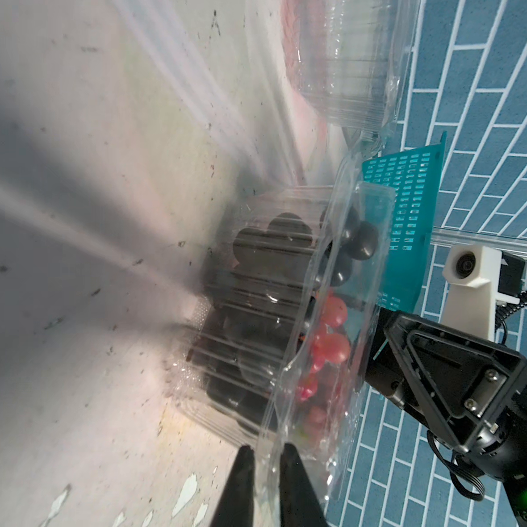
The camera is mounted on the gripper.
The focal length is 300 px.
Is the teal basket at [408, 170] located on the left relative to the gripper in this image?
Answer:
No
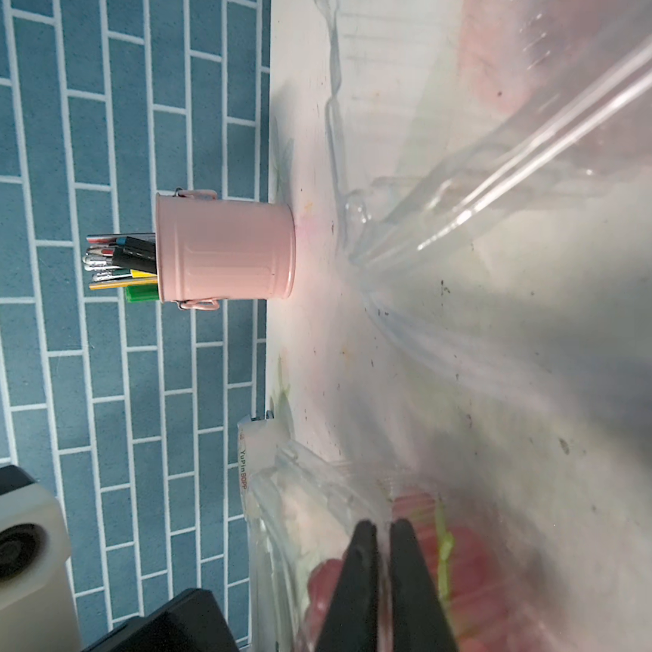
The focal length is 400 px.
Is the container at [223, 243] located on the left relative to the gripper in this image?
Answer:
Yes
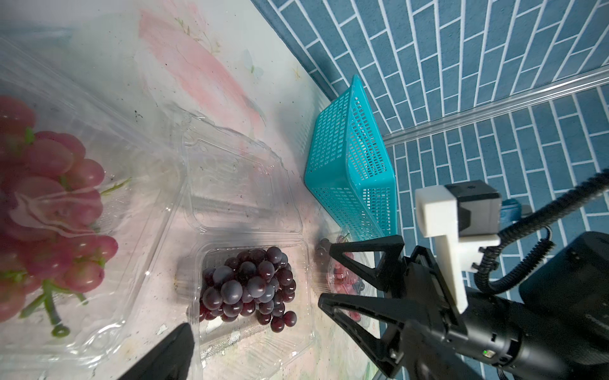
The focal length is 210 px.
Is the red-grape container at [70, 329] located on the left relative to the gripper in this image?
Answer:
Yes
